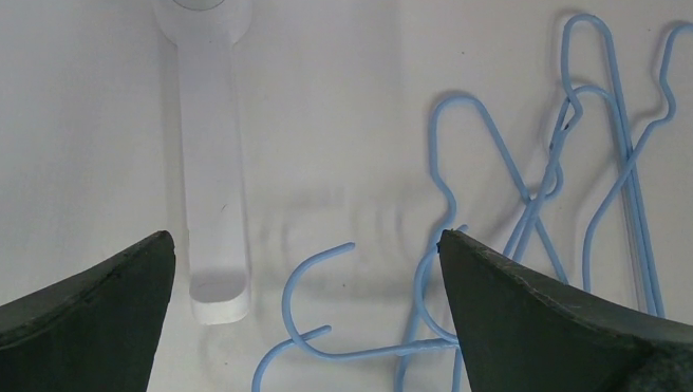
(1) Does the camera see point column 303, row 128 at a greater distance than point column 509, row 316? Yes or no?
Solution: yes
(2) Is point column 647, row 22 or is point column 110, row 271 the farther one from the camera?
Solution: point column 647, row 22
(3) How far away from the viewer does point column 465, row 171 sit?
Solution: 278 millimetres
